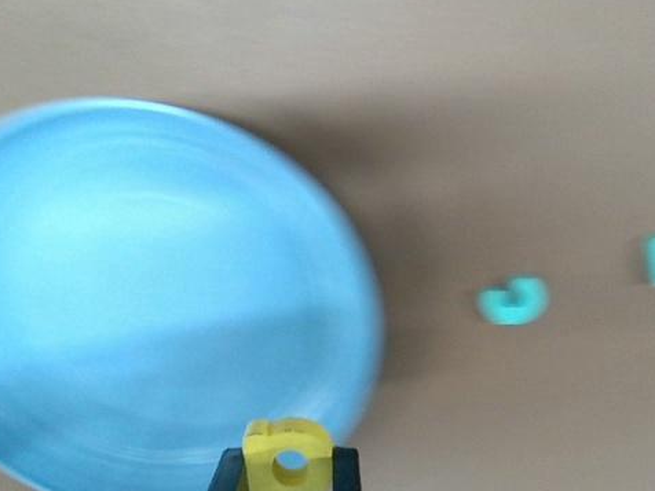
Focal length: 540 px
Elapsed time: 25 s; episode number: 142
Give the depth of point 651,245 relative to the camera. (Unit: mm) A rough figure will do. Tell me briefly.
About 247 mm.
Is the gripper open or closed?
Closed on a yellow piece.
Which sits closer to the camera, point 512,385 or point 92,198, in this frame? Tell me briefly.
Point 92,198 is nearer.
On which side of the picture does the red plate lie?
The left, but the plate is blue.
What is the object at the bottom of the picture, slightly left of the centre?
It is a yellow piece with a round hole in it, resembling a foam letter.
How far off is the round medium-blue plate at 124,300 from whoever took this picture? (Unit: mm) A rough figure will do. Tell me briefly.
It's 238 mm away.
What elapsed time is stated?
The stated elapsed time is 25 seconds.
